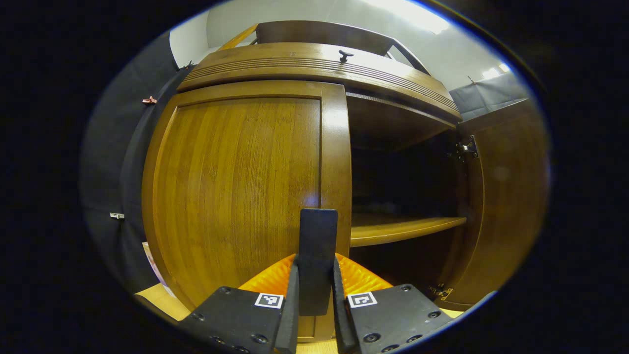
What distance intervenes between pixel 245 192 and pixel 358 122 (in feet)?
0.826

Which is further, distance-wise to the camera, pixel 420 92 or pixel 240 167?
pixel 420 92

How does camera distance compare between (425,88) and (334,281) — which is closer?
(334,281)

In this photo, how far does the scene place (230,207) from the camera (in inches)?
5.15

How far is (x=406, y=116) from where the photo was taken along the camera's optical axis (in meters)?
0.230

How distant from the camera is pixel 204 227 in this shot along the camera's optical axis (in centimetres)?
12.4

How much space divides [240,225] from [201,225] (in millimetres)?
46

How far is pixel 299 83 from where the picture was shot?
16.4 cm

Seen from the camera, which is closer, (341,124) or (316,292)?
(316,292)

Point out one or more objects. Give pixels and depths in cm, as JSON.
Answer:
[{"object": "dark upright handle", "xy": [317, 256], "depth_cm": 10.7}, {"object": "shelf", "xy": [403, 227], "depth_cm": 23.7}]

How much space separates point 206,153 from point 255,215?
0.089 meters

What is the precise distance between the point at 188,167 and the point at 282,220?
0.121m

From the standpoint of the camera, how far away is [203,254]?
11.8 centimetres

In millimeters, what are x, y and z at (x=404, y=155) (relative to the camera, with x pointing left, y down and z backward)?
(-284, -77, -439)

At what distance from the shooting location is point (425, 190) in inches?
13.50

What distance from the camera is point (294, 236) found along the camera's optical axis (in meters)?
0.134

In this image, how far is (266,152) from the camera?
0.471 feet

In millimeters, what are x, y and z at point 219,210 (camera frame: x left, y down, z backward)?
(91, 36, -129)
